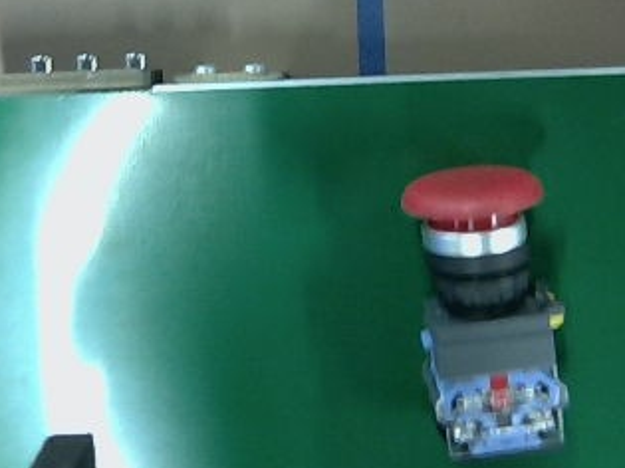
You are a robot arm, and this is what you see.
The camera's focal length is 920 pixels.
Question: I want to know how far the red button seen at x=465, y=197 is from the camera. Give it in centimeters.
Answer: Estimated at 26.3 cm.

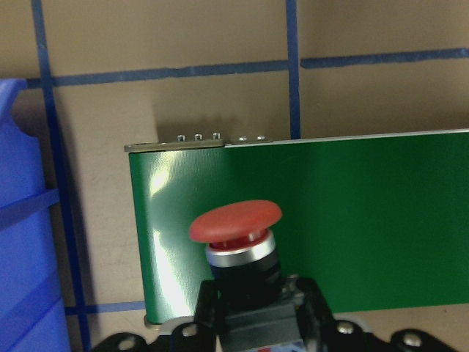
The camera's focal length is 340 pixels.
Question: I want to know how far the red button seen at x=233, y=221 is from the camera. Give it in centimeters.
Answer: Estimated at 13.2 cm.

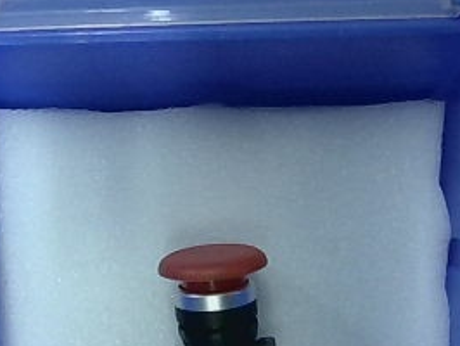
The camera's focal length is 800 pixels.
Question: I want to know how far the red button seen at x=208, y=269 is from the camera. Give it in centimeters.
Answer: Estimated at 27.1 cm.

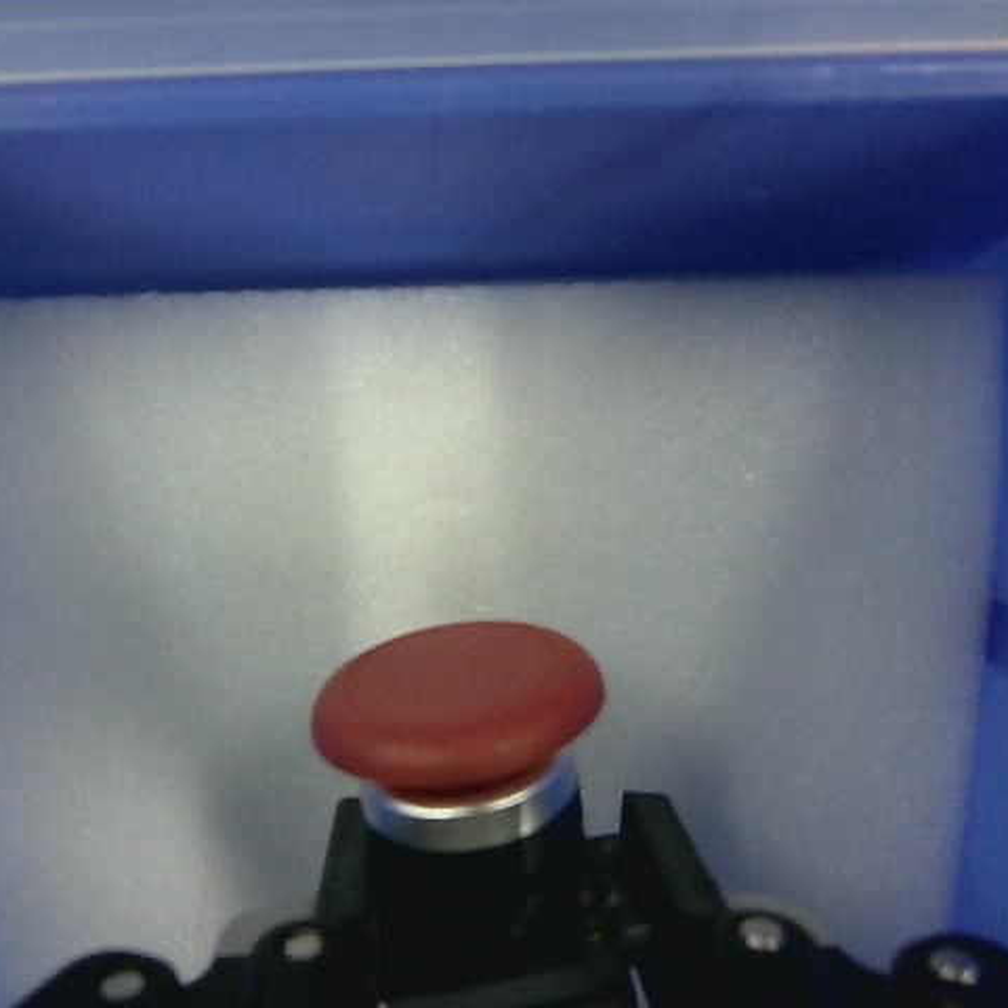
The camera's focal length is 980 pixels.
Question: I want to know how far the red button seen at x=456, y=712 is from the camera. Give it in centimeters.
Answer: Estimated at 13.0 cm.

